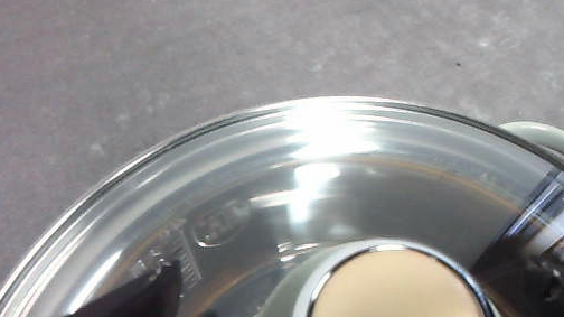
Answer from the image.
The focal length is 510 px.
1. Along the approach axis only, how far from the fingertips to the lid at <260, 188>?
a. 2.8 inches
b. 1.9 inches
a
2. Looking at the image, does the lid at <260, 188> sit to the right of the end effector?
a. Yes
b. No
b
